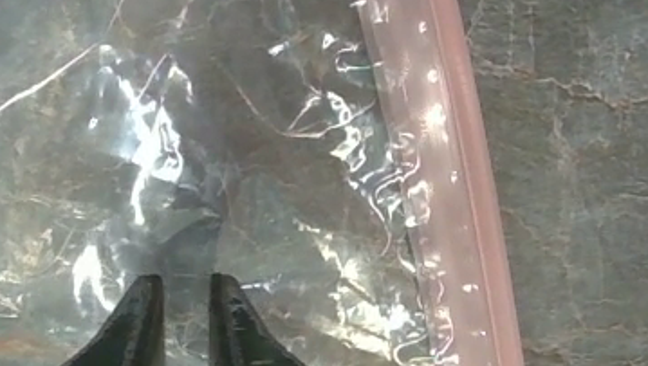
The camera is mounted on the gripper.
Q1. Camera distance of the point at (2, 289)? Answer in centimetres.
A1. It's about 15.3 centimetres away.

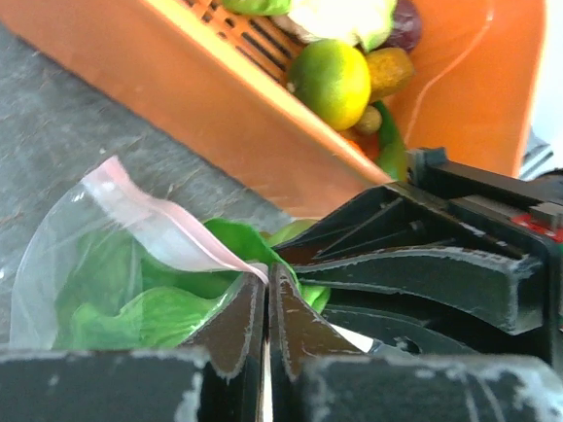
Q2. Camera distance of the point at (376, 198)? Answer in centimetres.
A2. It's about 19.7 centimetres away.

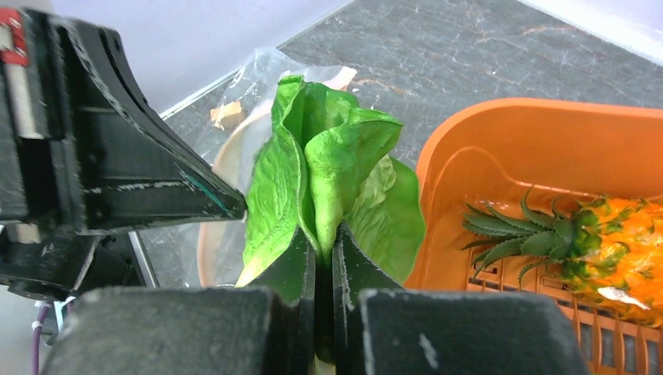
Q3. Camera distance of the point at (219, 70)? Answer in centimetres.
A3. It's about 62.3 centimetres away.

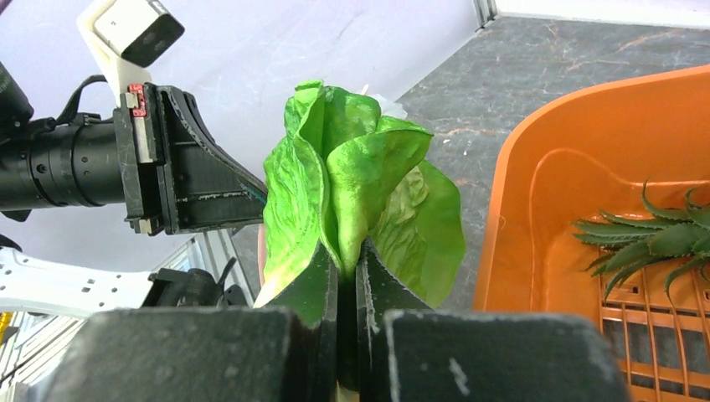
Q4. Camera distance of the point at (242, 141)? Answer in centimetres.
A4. It's about 69.0 centimetres away.

